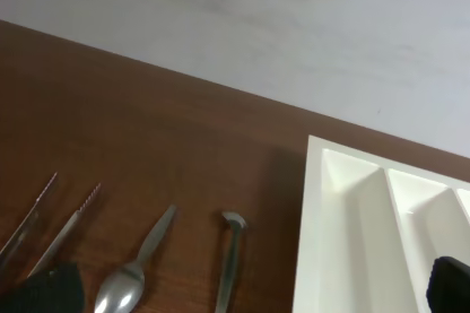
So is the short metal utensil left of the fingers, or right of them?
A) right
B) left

B

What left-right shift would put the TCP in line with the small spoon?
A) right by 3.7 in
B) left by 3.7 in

B

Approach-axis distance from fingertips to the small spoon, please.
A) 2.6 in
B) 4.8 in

B

